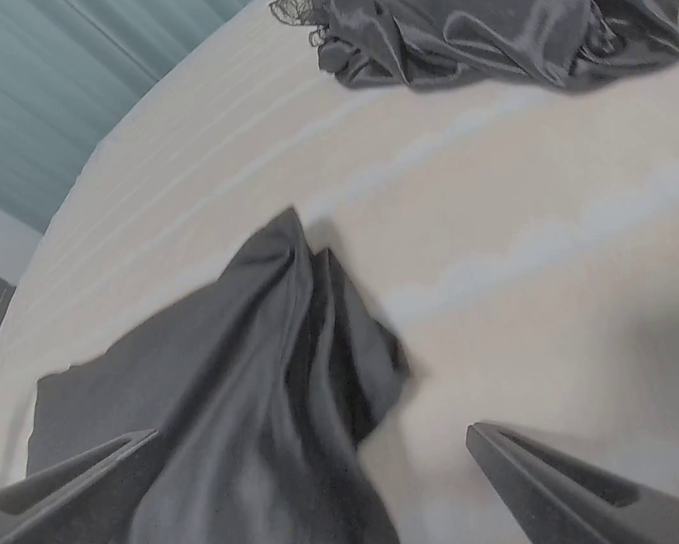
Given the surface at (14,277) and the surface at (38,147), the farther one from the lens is the surface at (14,277).
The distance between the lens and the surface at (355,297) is 5 inches.
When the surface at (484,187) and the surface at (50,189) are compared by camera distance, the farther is the surface at (50,189).
